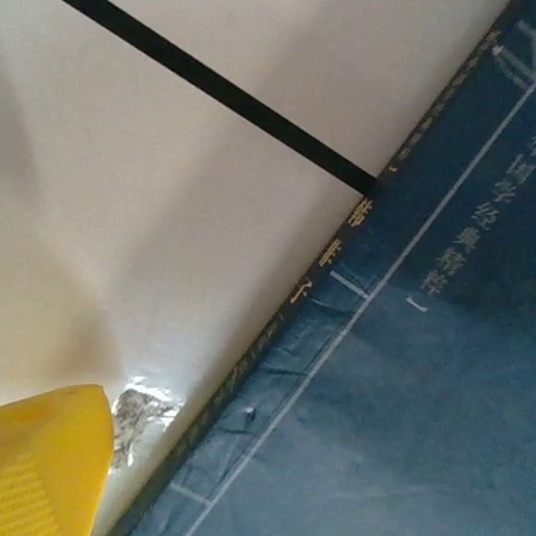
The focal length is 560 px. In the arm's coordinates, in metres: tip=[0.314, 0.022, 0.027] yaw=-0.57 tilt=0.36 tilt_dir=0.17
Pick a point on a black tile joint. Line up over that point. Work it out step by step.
Black tile joint: pixel (154, 52)
Where the gripper would land: (311, 379)
Error right in the picture ≈ -0.025 m
Error up in the picture ≈ 0.059 m
Picture right, in the arm's axes = (cos(yaw), sin(yaw)) = (cos(-0.57), sin(-0.57)) = (0.842, -0.540)
Picture up, in the arm's axes = (-sin(yaw), cos(yaw)) = (0.540, 0.842)
Move = error right × picture right + error up × picture up = -0.025 × (0.842, -0.540) + 0.059 × (0.540, 0.842) = (0.011, 0.063) m
Goal = tip + move = (0.314, 0.022) + (0.011, 0.063) = (0.325, 0.085) m
Length of the move = √(0.011² + 0.063²) = 0.064 m
Lined up before the move (within 0.02 m)? 0.064 ≥ 0.02, so no
